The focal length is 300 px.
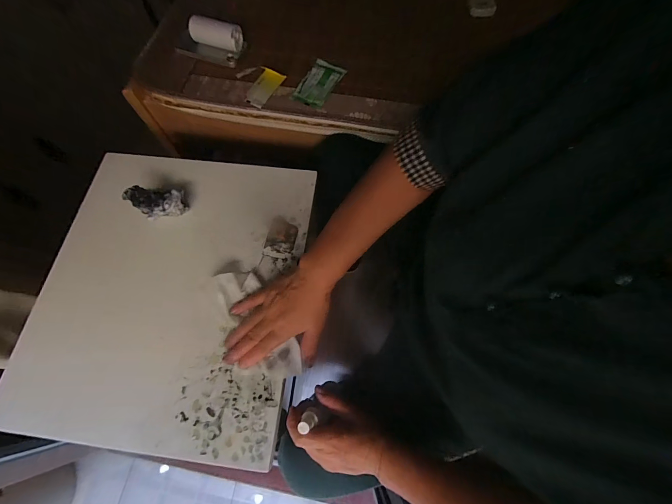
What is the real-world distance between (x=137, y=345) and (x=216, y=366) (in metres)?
0.127

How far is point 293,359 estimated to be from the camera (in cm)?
42.2

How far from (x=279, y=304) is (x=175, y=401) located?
188 mm

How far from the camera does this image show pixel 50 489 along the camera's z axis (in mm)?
759

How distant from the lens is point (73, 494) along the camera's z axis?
810mm

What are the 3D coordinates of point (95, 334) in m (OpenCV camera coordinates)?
(-0.365, 0.125, 0.450)

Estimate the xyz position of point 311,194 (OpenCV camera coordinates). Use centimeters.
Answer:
(-4.2, -9.7, 50.6)

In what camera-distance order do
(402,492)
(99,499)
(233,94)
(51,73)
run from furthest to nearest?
(99,499)
(51,73)
(233,94)
(402,492)

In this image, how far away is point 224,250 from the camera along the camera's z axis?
0.474m

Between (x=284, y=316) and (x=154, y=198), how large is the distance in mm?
275

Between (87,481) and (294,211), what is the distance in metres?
0.978

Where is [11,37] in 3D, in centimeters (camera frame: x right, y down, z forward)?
(-68.0, -45.0, 61.7)

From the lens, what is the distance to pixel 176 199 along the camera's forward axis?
0.472 m

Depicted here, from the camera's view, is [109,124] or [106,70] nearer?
[106,70]

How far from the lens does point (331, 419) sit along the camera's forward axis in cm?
38.4

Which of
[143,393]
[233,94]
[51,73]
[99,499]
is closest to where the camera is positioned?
[143,393]

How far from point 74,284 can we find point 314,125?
497mm

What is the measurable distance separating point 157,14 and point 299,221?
2.528 ft

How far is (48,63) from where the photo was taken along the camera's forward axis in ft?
2.204

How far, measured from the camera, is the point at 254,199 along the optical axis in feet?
1.651

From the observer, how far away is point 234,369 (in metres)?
0.409

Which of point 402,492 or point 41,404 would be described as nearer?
point 402,492

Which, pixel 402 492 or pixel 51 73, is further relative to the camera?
pixel 51 73
